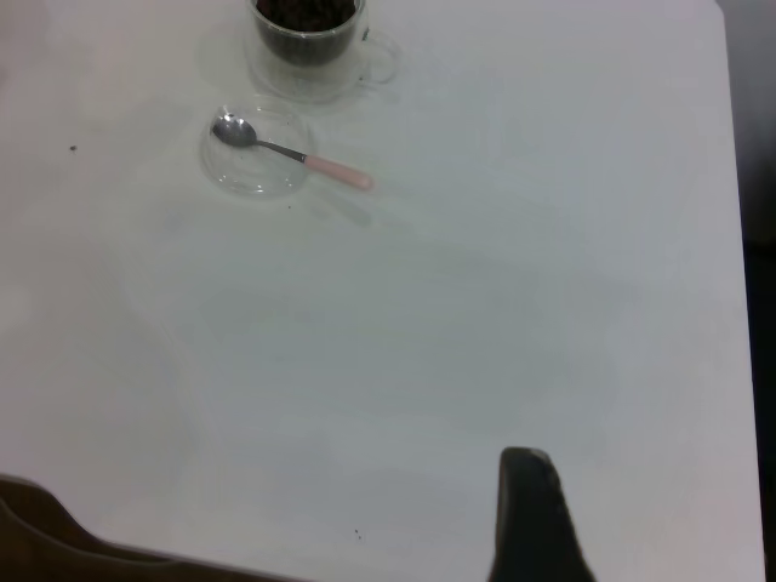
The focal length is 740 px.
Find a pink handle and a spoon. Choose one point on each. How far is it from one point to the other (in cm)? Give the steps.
Pink handle: pixel (335, 170), depth ≈ 56.8 cm
Spoon: pixel (233, 130), depth ≈ 57.2 cm
Gap across the image ≈ 8.5 cm
Depth gap = 57.2 - 56.8 = 0.4 cm
Straight-line distance = √(gap across the image² + depth gap²) = √(8.5² + 0.4²) = 8.5 cm
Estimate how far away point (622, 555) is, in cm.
45.3
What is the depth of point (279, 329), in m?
0.502
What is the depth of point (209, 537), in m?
0.435
